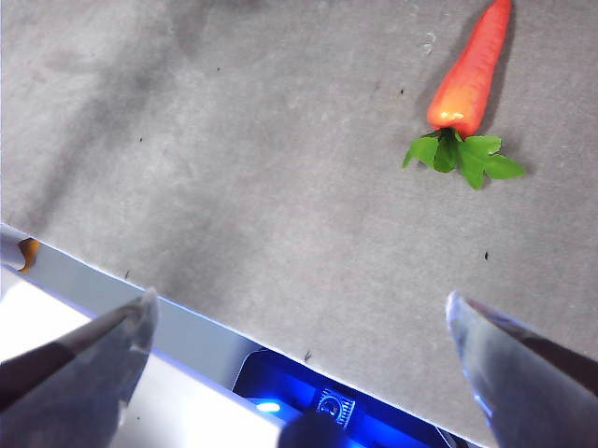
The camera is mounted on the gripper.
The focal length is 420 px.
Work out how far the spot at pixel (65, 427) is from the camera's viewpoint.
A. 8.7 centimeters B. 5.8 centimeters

A.

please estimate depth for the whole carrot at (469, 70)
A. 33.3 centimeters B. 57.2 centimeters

A.

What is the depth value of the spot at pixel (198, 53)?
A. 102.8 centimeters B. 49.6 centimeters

B.

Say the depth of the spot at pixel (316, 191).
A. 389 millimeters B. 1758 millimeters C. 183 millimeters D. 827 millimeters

A.

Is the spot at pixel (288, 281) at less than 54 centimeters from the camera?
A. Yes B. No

A.

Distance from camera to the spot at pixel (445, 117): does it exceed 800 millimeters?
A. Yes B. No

B.

